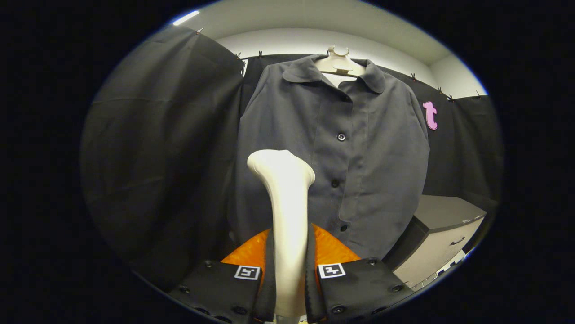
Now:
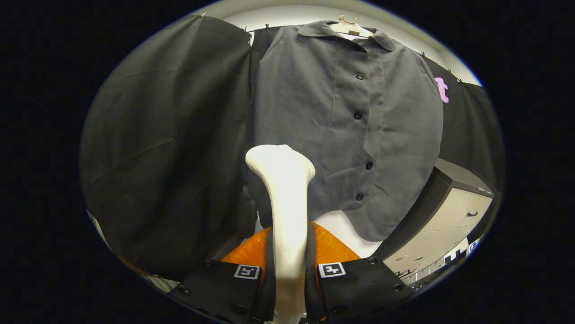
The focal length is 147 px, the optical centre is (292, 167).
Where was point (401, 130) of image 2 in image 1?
[380, 191]
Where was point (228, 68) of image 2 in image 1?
[219, 104]
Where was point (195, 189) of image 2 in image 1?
[183, 224]
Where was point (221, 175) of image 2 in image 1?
[209, 212]
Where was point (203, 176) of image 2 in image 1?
[191, 212]
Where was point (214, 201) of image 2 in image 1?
[202, 236]
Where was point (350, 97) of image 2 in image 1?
[328, 166]
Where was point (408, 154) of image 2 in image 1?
[384, 214]
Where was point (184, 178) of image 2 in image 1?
[173, 214]
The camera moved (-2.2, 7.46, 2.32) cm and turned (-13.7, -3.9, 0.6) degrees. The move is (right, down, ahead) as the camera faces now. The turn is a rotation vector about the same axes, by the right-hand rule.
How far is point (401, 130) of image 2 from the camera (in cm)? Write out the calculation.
Same point in image 1: (380, 191)
Lens distortion: too large to triangulate
Estimated depth ~ 21.4 cm
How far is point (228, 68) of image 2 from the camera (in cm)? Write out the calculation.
Same point in image 1: (219, 104)
Lens distortion: too large to triangulate
Estimated depth ~ 59.3 cm
